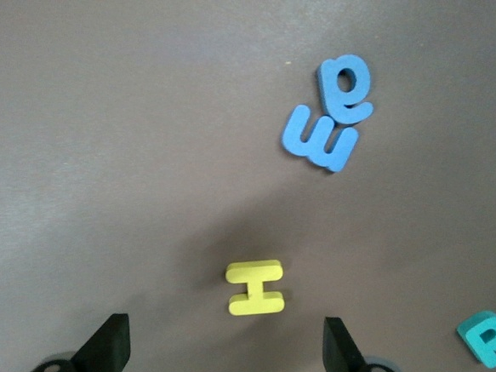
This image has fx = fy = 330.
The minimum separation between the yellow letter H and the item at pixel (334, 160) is 5.7 centimetres.
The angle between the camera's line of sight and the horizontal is 80°.
